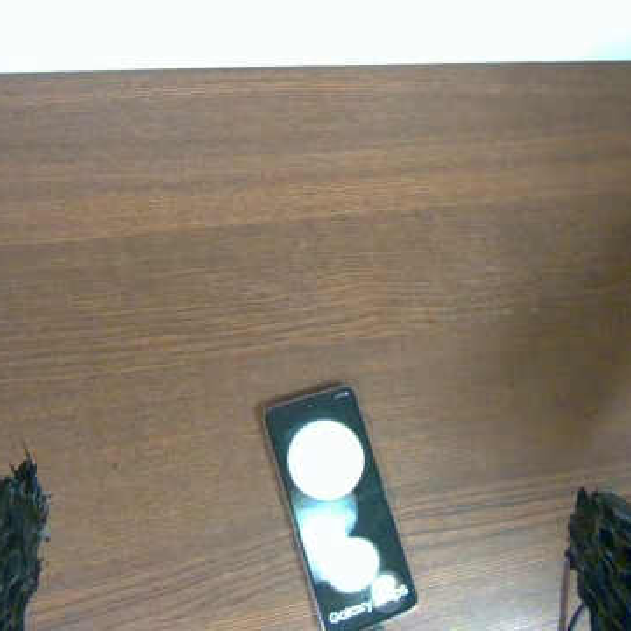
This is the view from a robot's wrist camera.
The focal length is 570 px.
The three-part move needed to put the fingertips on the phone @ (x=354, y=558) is 1.0 in to the right, 10.3 in down and 8.6 in forward.
